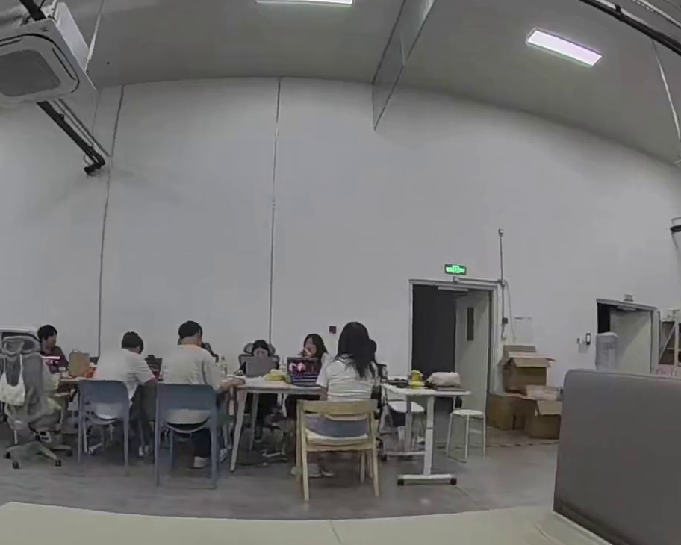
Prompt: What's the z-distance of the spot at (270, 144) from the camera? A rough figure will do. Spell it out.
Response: Six hundred fifty centimetres

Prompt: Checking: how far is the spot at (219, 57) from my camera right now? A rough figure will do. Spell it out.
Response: Six hundred ten centimetres

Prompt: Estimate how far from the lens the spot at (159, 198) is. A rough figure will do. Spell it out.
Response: Six hundred eight centimetres

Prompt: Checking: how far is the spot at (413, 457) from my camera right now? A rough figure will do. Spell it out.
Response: Three hundred ninety centimetres

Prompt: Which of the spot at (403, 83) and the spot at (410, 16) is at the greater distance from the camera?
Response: The spot at (403, 83)

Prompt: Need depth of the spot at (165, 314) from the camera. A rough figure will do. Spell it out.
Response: Five hundred seventy-eight centimetres

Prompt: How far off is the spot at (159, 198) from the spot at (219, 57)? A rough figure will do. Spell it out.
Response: Two hundred forty-three centimetres

